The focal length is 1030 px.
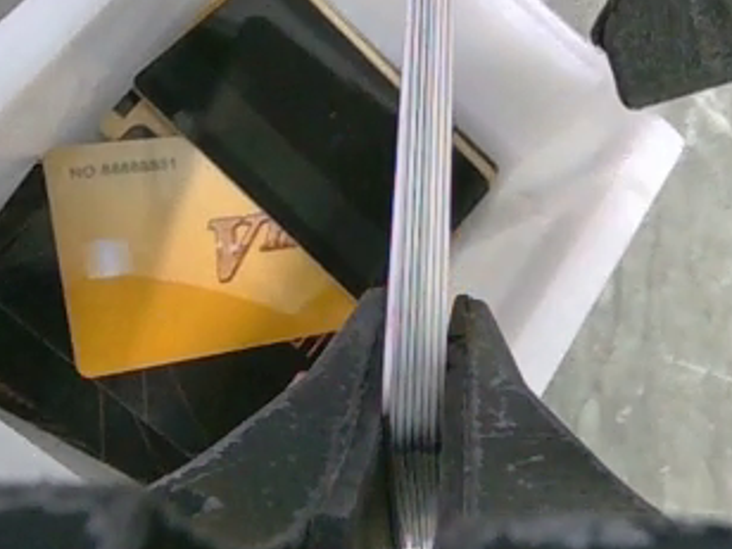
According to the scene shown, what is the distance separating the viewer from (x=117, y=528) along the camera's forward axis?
0.035 metres

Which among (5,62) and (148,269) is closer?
(5,62)

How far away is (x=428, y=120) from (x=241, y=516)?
0.212 ft

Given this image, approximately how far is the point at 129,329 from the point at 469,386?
151mm

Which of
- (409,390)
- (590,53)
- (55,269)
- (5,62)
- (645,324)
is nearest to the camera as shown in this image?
(409,390)

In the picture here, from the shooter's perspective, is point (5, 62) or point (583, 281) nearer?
point (5, 62)

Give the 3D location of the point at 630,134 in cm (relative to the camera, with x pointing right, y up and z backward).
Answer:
(6.1, 3.2, -22.8)

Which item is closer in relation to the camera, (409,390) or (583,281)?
(409,390)

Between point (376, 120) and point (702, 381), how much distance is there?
13.2cm

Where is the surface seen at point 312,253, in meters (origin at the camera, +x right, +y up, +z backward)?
(-0.013, 0.006, -0.262)

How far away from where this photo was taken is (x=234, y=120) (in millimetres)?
261

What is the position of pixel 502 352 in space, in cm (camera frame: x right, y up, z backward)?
(1.6, -0.9, -11.8)

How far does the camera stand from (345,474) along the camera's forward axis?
0.280 feet

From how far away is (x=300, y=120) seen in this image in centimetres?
26.8

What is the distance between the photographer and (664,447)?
30.6 centimetres

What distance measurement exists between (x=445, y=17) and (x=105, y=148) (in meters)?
0.136

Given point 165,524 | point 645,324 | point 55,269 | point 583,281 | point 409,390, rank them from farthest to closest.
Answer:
point 645,324
point 55,269
point 583,281
point 409,390
point 165,524

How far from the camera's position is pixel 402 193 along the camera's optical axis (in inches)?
4.82

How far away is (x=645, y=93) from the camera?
128 mm

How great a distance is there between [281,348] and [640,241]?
12.5cm

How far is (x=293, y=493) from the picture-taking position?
0.081 m

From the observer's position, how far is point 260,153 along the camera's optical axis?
26.2 centimetres

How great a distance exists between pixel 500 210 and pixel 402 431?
19.0 cm
